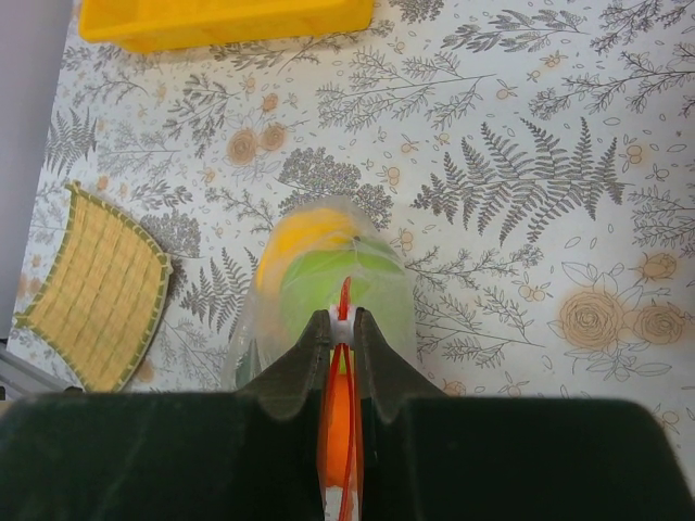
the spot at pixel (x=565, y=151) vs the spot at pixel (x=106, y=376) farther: The spot at pixel (x=106, y=376).
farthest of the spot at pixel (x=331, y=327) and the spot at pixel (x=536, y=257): The spot at pixel (x=536, y=257).
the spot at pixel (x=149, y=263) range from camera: 49.1 cm.
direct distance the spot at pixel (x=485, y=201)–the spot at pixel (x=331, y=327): 24.9 cm.
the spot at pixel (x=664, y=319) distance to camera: 28.6 cm.
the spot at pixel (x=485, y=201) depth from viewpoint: 34.3 cm.
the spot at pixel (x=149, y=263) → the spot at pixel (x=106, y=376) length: 15.0 cm.
